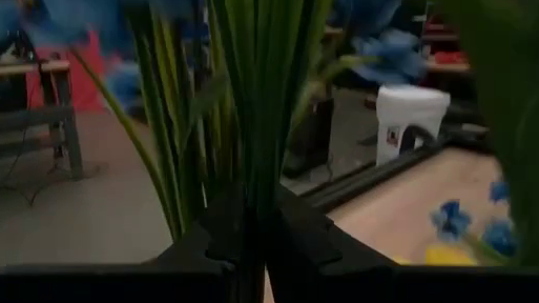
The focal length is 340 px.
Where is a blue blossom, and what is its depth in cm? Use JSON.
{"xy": [452, 220], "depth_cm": 33.3}
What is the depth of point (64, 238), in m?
1.771
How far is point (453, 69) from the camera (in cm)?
236.2
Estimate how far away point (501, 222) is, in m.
0.381
